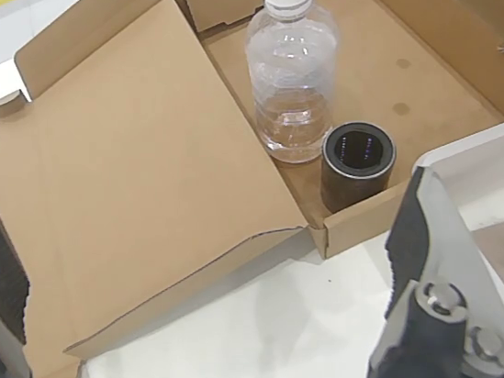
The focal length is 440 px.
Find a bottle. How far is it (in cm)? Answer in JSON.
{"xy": [291, 48], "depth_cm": 29.6}
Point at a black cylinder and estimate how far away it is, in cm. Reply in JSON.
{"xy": [356, 152], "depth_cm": 33.8}
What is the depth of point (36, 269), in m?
0.39
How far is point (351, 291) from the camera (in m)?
0.33
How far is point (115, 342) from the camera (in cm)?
34.6
